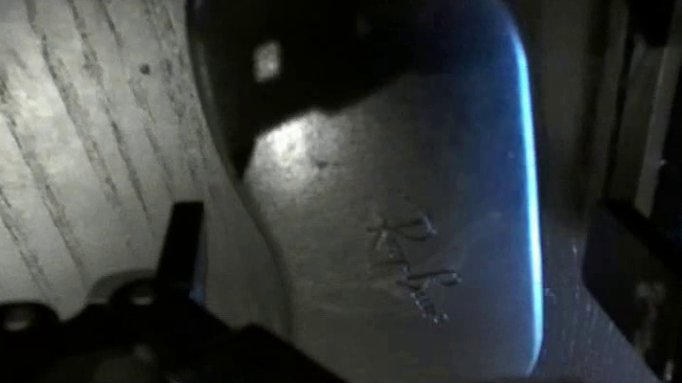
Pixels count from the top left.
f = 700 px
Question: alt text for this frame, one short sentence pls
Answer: A dark, shiny, rounded object with scratched markings lies between black gripper parts on a wood-grain surface.

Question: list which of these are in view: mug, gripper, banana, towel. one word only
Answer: gripper

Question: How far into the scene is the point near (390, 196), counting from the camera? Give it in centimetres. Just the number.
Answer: 18

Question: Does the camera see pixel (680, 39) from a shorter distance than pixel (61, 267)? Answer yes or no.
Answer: Yes.

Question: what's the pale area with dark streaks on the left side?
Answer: a wood-grain surface

